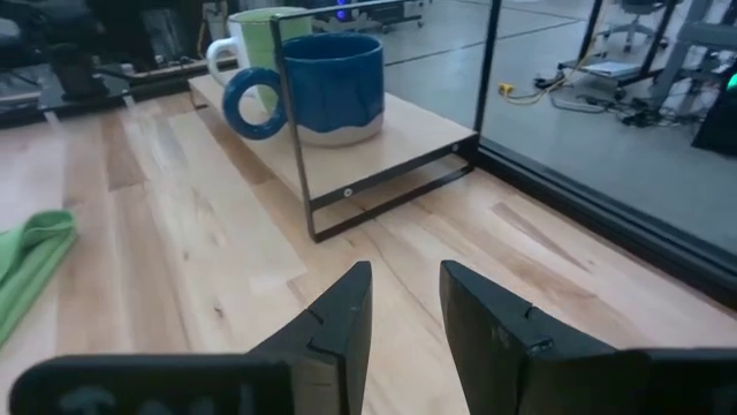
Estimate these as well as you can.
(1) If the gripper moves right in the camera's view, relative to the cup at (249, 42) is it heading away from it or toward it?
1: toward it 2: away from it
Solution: 2
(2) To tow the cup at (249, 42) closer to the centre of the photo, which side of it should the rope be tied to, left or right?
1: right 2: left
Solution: 1
